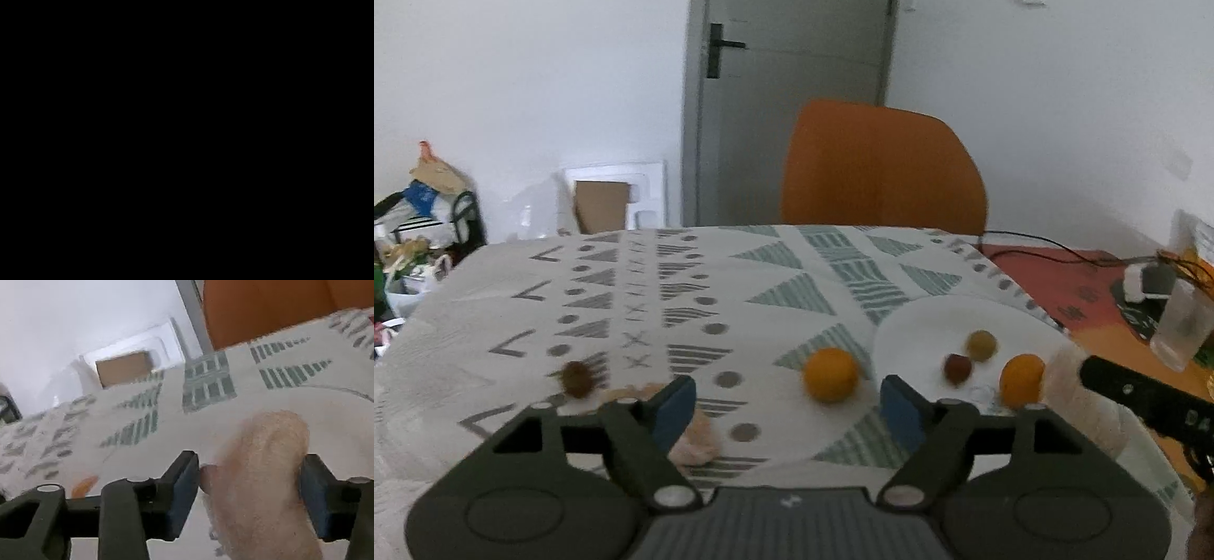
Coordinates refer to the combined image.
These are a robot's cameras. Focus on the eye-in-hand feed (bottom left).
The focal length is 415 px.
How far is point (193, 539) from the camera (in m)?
0.242
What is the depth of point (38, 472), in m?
0.379
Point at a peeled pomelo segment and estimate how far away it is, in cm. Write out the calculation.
Pixel: (264, 495)
Edges: (205, 502), (298, 492)
Apparent size = sqrt((298 - 205)^2 + (502 - 492)^2) = 94 px
True size: about 2.8 cm
Distance = focal length * true size / apparent size = 415 * 2.8 / 94 = 12.4 cm
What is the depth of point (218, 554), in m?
0.225
